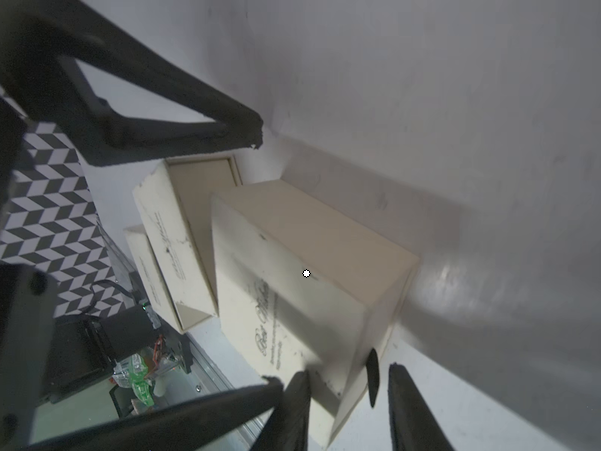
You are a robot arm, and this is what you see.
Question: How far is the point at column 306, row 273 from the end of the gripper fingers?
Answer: 4.3 centimetres

